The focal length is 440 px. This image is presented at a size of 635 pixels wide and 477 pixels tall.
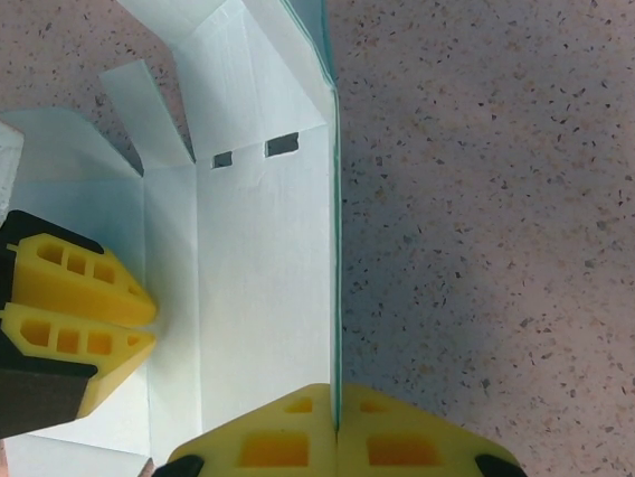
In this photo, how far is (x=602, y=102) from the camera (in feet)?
0.613

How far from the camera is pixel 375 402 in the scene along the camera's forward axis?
0.081 metres

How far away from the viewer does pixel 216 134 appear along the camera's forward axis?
200 millimetres

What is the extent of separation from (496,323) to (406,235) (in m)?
0.056

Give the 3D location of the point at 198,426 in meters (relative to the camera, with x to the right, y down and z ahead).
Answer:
(-0.057, 0.090, 0.210)

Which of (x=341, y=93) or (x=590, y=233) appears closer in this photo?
(x=590, y=233)

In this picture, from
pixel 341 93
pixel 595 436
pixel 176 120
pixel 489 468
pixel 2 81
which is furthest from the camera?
pixel 2 81

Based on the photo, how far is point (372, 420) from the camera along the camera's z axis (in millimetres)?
73

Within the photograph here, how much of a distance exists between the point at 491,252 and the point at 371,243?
2.13 inches

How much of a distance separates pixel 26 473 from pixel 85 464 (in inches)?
1.42

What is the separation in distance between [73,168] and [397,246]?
178 mm

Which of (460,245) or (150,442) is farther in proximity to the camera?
(150,442)

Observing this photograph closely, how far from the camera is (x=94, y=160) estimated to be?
236 mm

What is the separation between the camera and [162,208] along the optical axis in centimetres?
22.7

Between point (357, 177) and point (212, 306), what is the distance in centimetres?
9.1

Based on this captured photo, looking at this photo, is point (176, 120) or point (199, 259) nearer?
point (199, 259)

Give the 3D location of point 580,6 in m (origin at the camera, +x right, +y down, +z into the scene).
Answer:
(0.119, -0.105, 0.193)

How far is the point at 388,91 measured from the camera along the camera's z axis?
0.212m

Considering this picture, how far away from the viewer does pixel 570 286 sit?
0.602ft

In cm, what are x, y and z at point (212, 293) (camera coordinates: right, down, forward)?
(-4.8, 2.6, 20.3)

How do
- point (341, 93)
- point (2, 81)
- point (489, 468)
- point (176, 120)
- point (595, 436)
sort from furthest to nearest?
point (2, 81) → point (176, 120) → point (341, 93) → point (595, 436) → point (489, 468)

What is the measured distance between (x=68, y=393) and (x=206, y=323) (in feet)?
0.205

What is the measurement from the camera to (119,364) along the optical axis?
173mm
